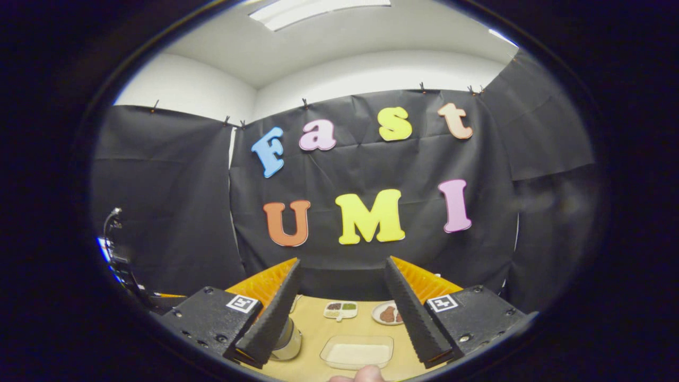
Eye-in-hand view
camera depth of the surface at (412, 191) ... 851 millimetres.
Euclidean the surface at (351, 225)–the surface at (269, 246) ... 529 millimetres.
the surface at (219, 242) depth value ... 839 millimetres.
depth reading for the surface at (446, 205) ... 778 millimetres.
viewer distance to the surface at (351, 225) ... 904 millimetres.
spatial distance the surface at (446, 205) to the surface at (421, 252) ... 315 millimetres.
